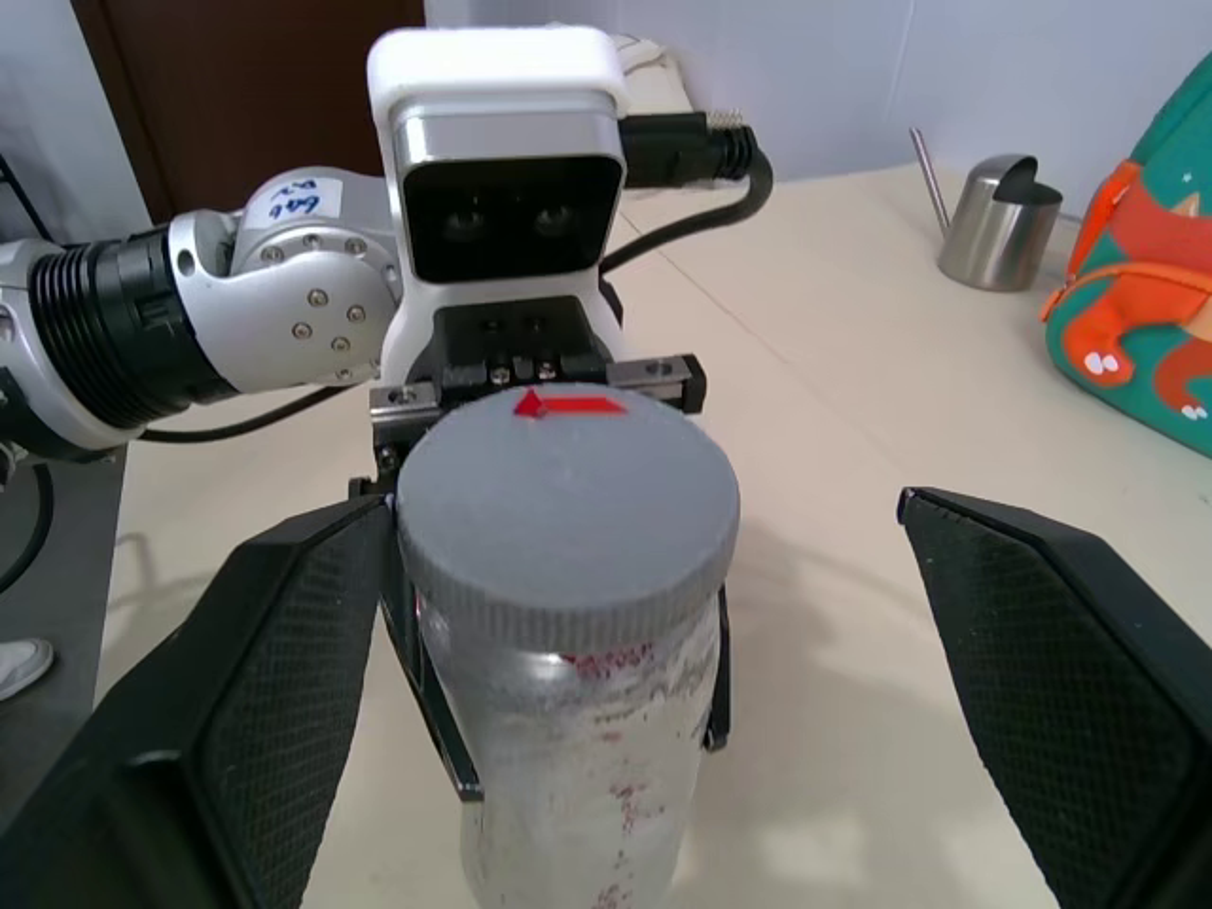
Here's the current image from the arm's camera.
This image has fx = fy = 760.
How much is the width of the grey lid located at <561, 531>? Roughly is fine. Say it as you would aloud.
Answer:
Forty-three millimetres
What is the distance between the camera and the grey lid located at <561, 531>? Roughly is fine. Say it as you would aloud.
Answer:
Ninety-two millimetres
